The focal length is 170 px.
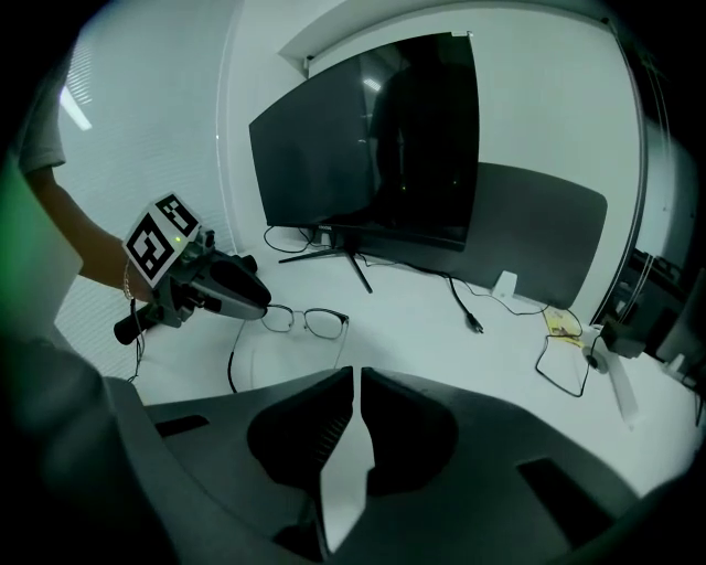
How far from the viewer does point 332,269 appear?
17.17 inches

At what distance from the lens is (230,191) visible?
58.8 centimetres

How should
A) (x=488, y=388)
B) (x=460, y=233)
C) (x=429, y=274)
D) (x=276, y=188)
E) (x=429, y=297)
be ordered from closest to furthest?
(x=488, y=388)
(x=460, y=233)
(x=429, y=297)
(x=429, y=274)
(x=276, y=188)

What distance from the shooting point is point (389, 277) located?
389 millimetres

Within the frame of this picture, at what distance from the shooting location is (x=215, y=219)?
1.961 feet

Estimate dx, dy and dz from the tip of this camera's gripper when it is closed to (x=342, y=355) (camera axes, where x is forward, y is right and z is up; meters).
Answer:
(0.102, -0.010, -0.042)

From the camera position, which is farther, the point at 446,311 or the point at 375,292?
the point at 375,292

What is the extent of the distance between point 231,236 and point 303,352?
0.77 meters

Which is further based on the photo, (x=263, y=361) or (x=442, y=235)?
(x=442, y=235)

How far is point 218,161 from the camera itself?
511 millimetres

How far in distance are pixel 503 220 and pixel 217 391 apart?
0.53 m

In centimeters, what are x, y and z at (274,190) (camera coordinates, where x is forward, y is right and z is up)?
(46.2, -26.0, 29.7)

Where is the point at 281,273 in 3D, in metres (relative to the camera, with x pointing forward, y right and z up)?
(0.439, -0.204, 0.029)

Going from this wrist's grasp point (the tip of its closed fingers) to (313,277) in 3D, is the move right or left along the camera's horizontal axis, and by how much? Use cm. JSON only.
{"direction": "left", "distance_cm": 9.6}

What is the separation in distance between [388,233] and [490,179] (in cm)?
22.1

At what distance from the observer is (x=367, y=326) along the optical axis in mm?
254

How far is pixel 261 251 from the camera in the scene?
2.069ft

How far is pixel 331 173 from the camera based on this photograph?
32.3 centimetres

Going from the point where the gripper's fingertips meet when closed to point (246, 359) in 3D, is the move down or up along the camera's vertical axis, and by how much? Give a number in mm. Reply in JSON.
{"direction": "down", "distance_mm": 56}

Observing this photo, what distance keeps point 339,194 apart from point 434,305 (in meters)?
0.30

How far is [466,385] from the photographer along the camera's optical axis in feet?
0.51

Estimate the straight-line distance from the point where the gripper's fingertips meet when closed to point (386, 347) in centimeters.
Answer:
12.5

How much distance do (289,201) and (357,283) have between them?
0.32 m

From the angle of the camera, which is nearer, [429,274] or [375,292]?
[375,292]

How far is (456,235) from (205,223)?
910mm

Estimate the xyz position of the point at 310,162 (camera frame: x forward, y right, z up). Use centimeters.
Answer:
(33.7, -10.7, 28.4)

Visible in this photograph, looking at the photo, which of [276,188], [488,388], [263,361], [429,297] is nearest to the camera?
[488,388]
